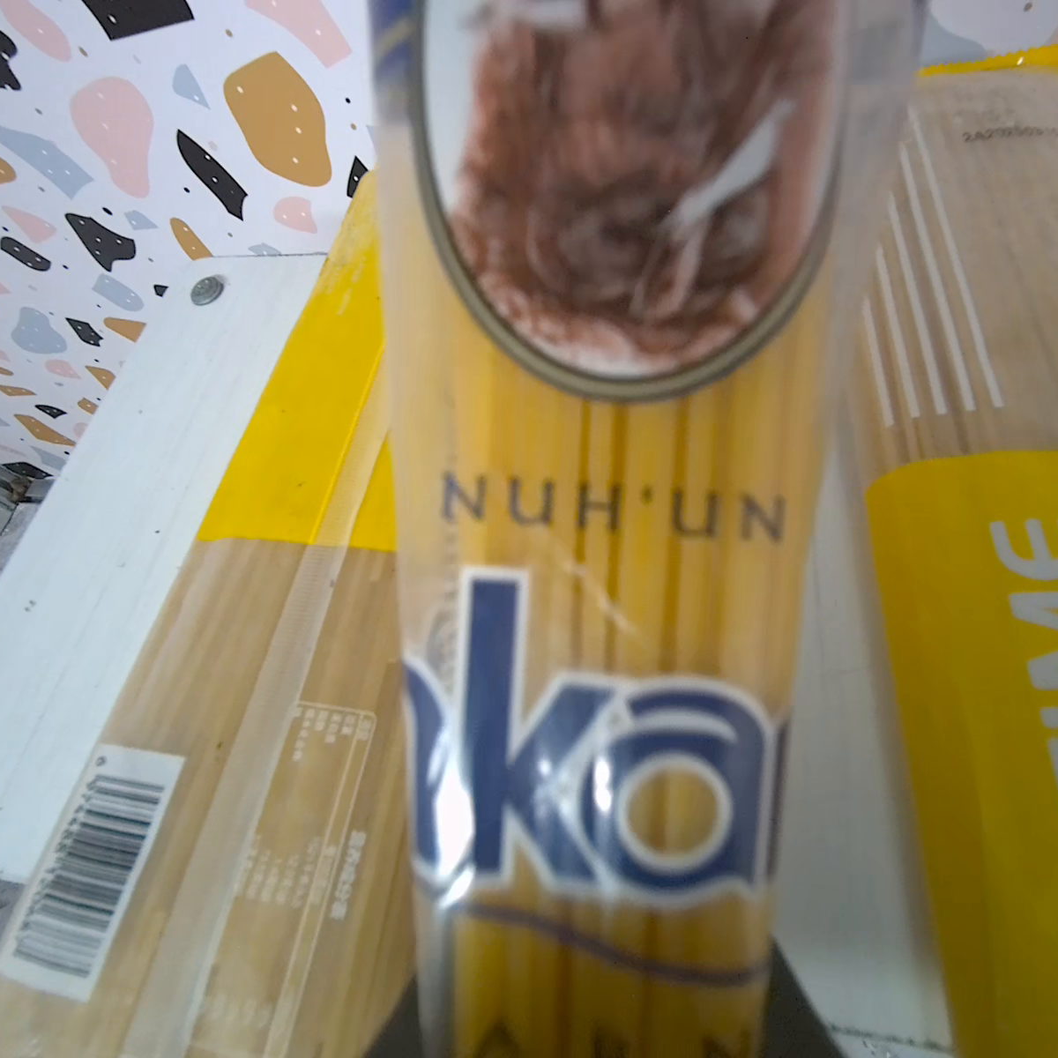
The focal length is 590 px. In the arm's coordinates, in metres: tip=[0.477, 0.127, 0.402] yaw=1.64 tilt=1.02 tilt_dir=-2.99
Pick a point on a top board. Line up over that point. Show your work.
Top board: pixel (114, 549)
Where the gripper would land: (611, 869)
Gap right in the picture ~ -0.154 m
Gap up in the picture ~ 0.080 m
Picture right, in the arm's axes = (cos(yaw), sin(yaw)) = (cos(1.64), sin(1.64)) = (-0.069, 0.998)
Picture up, in the arm's axes = (-sin(yaw), cos(yaw)) = (-0.998, -0.069)
Move = gap right * picture right + gap up * picture up = -0.154 * (-0.069, 0.998) + 0.080 * (-0.998, -0.069) = (-0.069, -0.159) m
New position = tip + move = (0.477, 0.127) + (-0.069, -0.159) = (0.408, -0.032) m
Length of the move = sqrt((-0.069)**2 + (-0.159)**2) = 0.173 m
Already lined up (within 0.02 m)? 0.173 >= 0.02, so no
